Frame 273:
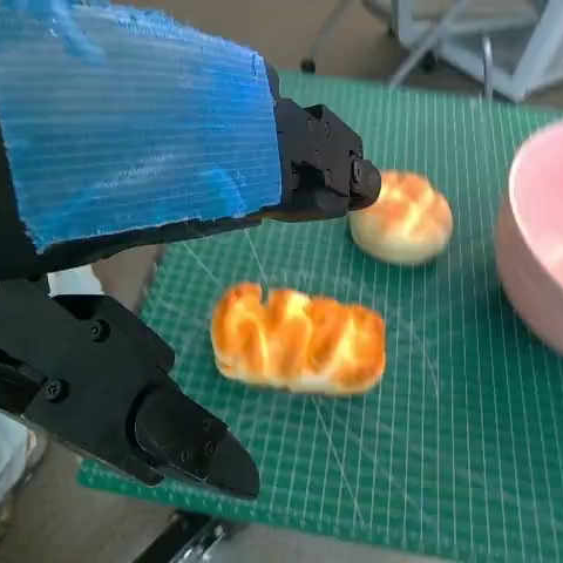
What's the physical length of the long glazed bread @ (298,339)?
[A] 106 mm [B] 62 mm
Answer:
A
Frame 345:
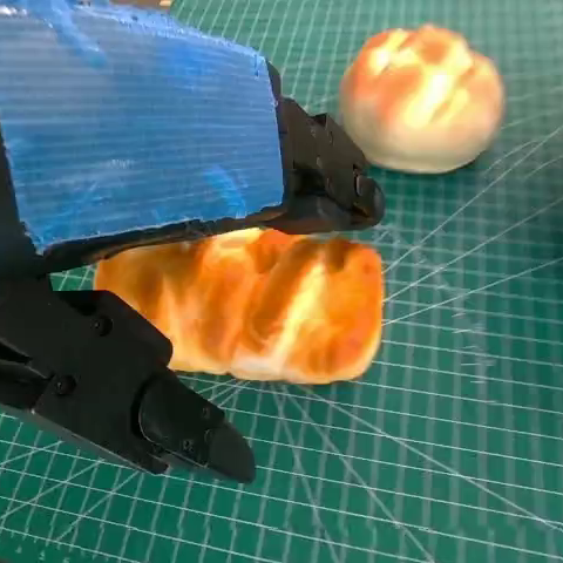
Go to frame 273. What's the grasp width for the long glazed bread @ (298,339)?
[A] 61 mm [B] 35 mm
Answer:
A
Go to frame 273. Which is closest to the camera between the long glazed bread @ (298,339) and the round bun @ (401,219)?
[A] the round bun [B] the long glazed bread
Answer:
B
